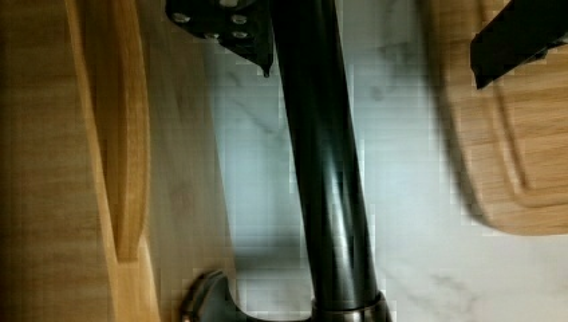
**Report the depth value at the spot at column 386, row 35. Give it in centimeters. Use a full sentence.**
Relative to the camera, the spot at column 386, row 35 sits at a depth of 21.8 cm.

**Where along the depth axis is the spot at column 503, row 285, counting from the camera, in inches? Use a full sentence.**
Measured from the camera, the spot at column 503, row 285 is 8.6 in away.

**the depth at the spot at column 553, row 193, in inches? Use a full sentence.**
The spot at column 553, row 193 is at a depth of 7.9 in.

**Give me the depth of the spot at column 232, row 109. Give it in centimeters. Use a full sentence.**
The camera is separated from the spot at column 232, row 109 by 22.4 cm.

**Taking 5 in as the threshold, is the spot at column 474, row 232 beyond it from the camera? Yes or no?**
yes

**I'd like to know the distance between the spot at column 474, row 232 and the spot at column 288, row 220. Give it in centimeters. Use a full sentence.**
In the real scene, the spot at column 474, row 232 and the spot at column 288, row 220 are separated by 9.8 cm, point to point.

